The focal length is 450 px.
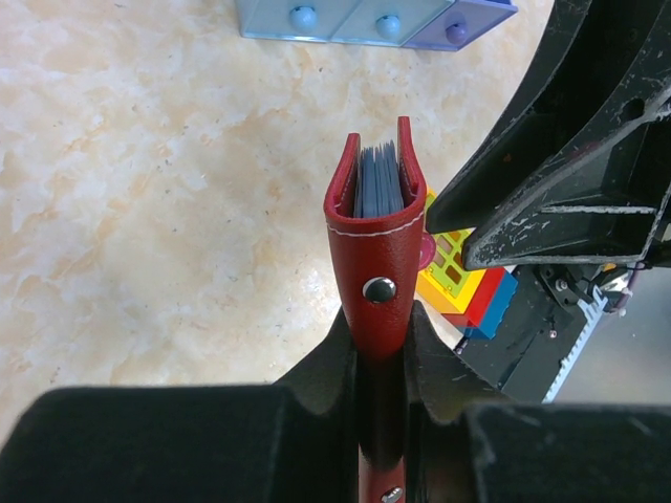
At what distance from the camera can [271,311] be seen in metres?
0.33

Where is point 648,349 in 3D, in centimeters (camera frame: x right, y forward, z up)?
(40.4, 54.1, -12.7)

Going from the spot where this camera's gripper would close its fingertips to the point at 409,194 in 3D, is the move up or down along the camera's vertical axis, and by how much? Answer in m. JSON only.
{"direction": "up", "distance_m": 0.032}

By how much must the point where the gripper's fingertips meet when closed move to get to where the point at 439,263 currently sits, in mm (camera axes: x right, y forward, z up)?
(70, 219, 9)

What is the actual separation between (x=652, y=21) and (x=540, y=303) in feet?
1.15

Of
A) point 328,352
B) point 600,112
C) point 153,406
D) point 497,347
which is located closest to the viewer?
point 153,406

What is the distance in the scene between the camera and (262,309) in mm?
332

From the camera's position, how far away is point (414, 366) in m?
0.09

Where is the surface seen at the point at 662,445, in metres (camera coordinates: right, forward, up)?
(0.023, 0.029, -0.014)

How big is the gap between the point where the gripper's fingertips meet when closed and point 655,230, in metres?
0.12

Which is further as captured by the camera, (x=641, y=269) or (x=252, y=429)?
(x=641, y=269)

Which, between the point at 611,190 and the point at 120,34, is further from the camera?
the point at 120,34

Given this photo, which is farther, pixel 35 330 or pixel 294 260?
pixel 294 260

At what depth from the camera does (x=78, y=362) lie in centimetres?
28.1

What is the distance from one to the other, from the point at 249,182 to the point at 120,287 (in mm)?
109

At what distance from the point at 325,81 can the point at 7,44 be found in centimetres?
20.3

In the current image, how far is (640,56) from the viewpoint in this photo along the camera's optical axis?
148 millimetres

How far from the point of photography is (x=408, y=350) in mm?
104

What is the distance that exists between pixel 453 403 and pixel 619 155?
14.6 centimetres

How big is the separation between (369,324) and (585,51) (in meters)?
0.16

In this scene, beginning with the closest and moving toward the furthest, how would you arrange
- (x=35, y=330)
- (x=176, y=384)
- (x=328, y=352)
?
(x=328, y=352) → (x=35, y=330) → (x=176, y=384)

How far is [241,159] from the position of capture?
1.102ft

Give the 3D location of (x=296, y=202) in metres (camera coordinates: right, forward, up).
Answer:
(-0.029, 0.352, 0.037)

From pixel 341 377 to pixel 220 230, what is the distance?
0.25 meters

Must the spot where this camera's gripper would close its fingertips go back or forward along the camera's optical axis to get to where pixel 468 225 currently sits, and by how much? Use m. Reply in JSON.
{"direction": "forward", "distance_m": 0.056}

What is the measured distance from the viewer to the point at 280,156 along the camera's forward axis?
1.146ft

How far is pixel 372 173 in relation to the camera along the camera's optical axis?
11.9 centimetres
